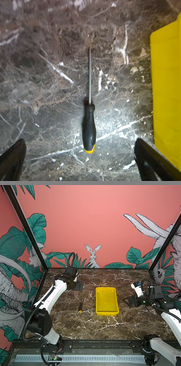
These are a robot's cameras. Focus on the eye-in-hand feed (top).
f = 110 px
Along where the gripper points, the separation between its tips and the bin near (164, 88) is 10.1 cm.
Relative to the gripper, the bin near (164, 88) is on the right.
